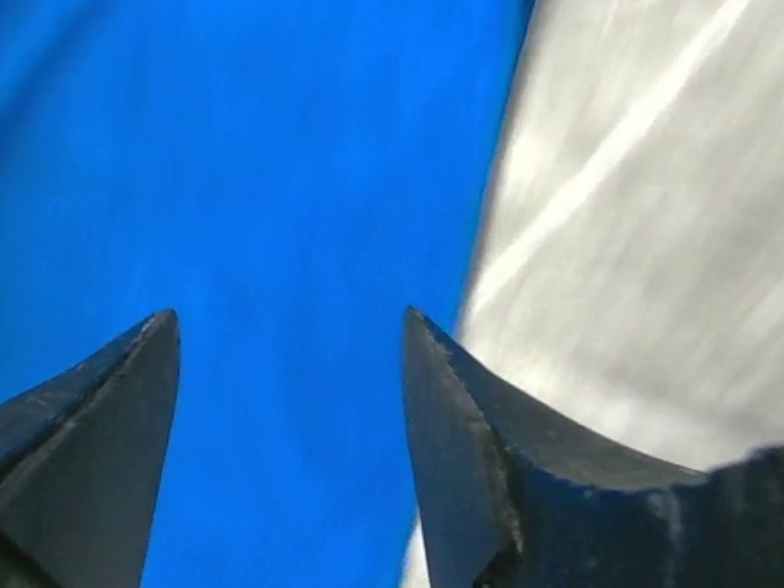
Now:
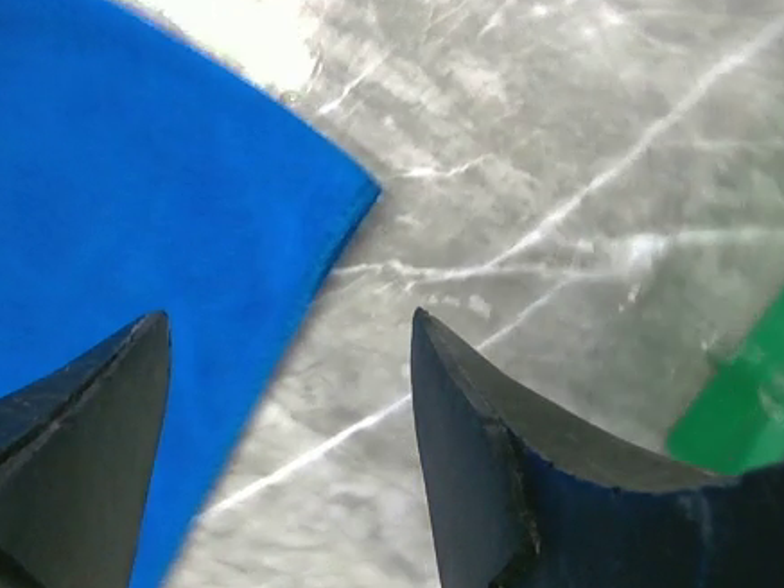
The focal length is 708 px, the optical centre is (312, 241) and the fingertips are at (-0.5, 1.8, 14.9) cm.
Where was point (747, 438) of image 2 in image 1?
out of view
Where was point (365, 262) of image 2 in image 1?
[563, 5]
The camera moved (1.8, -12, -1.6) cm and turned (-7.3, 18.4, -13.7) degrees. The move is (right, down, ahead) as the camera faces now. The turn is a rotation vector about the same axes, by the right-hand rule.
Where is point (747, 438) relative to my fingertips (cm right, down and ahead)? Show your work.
Match in image 1: out of view, so can't triangulate
Estimated depth ≈ 18.4 cm
Right of the camera ≈ 11.5 cm
Down from the camera ≈ 5.2 cm
Offset = (right, down, depth) − fingertips = (11.5, 5.2, 18.4) − (-0.5, 1.8, 14.9) = (12.0, 3.4, 3.5) cm
Between the fingers? no
